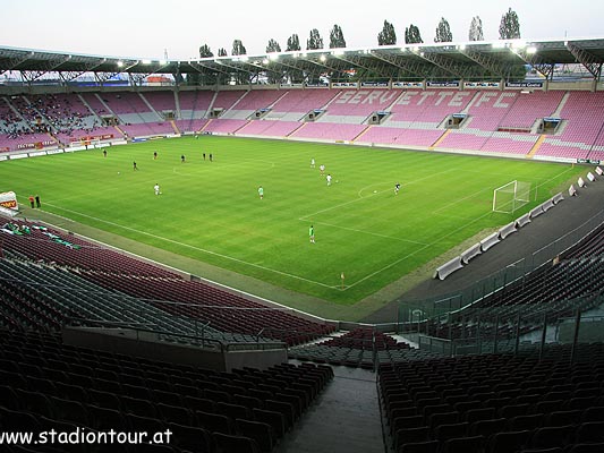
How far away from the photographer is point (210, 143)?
76.4 m

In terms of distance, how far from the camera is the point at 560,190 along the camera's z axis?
132 feet

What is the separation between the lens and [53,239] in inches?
1108

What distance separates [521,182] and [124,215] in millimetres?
33061

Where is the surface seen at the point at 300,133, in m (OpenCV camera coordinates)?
(-0.18, -15.22, 79.71)

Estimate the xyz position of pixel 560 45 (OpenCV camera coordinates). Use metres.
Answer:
(29.23, -20.45, 54.74)

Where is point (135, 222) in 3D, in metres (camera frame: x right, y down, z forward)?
(-11.71, -0.28, 34.67)

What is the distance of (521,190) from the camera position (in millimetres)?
38562

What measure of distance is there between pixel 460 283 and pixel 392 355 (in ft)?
34.6

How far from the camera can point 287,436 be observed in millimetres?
6748

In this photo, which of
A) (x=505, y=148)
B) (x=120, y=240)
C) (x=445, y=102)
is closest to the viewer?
(x=120, y=240)

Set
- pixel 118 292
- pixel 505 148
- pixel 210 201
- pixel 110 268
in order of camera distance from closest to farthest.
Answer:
pixel 118 292, pixel 110 268, pixel 210 201, pixel 505 148

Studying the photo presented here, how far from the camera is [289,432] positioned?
687cm

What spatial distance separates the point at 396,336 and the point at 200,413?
13.5 m

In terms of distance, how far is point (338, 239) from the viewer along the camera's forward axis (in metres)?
29.8

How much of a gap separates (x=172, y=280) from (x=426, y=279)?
480 inches

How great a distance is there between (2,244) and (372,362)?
18.6 m

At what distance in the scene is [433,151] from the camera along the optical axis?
64.1 metres

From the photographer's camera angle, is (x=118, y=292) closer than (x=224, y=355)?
No

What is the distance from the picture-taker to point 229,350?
1068cm

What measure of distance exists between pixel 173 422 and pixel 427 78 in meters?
80.8

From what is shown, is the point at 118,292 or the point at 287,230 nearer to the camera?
the point at 118,292

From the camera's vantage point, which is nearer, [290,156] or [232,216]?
[232,216]
